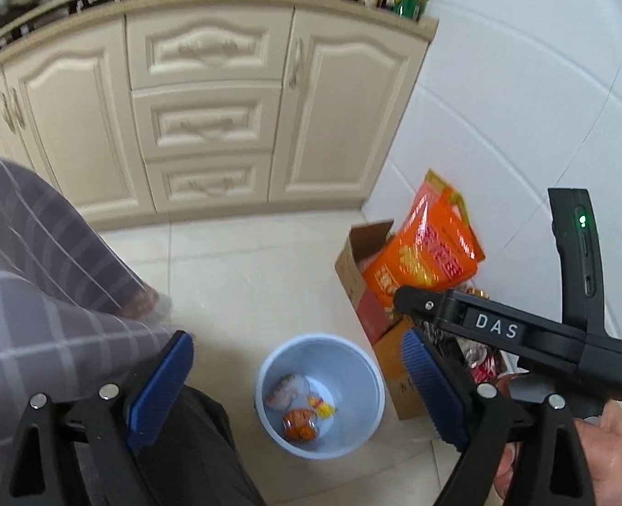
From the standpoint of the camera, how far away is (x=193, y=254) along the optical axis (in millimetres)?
897

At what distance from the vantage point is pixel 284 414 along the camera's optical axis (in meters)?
0.622

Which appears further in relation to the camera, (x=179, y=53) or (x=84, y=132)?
(x=84, y=132)

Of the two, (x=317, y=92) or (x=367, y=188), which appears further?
(x=367, y=188)

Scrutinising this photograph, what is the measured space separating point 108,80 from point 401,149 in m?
0.906

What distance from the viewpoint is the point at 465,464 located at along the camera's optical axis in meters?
0.044

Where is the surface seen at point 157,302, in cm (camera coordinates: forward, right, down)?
(35.7, -21.9, 7.1)

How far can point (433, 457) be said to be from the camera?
628mm

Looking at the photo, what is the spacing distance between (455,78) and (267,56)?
0.497 m

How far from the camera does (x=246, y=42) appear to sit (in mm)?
528

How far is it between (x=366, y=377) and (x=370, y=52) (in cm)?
81.4

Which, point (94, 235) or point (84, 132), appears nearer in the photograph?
point (94, 235)

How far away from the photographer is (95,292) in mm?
236

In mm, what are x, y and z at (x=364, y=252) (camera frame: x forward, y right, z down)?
(949, 181, -2)

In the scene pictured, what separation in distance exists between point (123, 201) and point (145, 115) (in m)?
0.333

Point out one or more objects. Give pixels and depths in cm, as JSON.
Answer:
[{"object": "bin", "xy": [320, 396], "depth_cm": 67.7}]

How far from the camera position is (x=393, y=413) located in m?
0.707

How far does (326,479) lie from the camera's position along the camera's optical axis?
56.0cm
